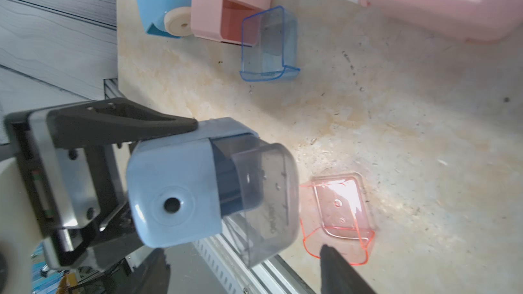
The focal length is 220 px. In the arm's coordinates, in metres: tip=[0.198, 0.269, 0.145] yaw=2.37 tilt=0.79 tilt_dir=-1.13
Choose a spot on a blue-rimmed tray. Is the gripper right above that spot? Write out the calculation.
Blue-rimmed tray: at (268, 44)
Going straight down, the gripper lands at: (351, 167)
Gap right in the picture: about -0.090 m
Gap up in the picture: about 0.102 m
Picture right, in the arm's axes = (cos(yaw), sin(yaw)) = (cos(2.37), sin(2.37)) = (-0.717, 0.697)
Picture up, in the arm's axes = (-sin(yaw), cos(yaw)) = (-0.697, -0.717)
Move = gap right * picture right + gap up * picture up = -0.090 * (-0.717, 0.697) + 0.102 * (-0.697, -0.717) = (-0.007, -0.136) m
Target = tip + move = (0.198, 0.269) + (-0.007, -0.136) = (0.191, 0.133) m
Distance to move = sqrt((-0.007)^2 + (-0.136)^2) = 0.136 m
Lined up (within 0.02 m)? 0.136 >= 0.02, so no
